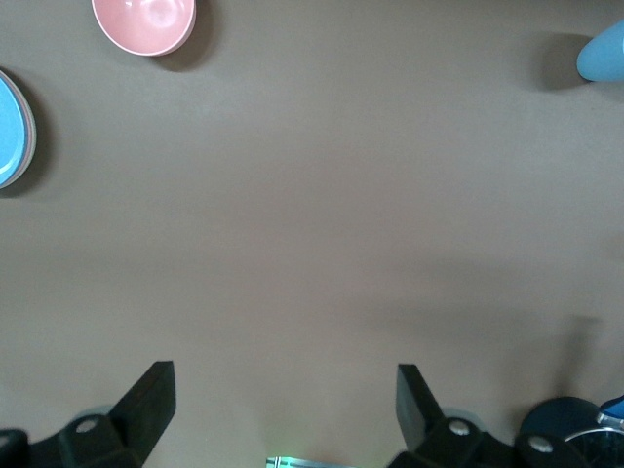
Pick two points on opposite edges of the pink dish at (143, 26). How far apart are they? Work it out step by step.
Physical size ≈ 12.6 cm
Edges: (101, 27), (192, 27)
Size in the image = 192 − 101 = 91 px
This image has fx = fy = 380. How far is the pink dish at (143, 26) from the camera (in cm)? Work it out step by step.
Depth = focal length × physical size / size in the image = 380 × 12.6 / 91 = 52.6 cm
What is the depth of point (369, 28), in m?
0.53
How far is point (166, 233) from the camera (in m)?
0.61
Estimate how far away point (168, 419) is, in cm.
14.1
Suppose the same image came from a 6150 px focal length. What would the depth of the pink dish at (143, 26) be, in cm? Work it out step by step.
Depth = focal length × physical size / size in the image = 6150 × 12.6 / 91 = 851.5 cm
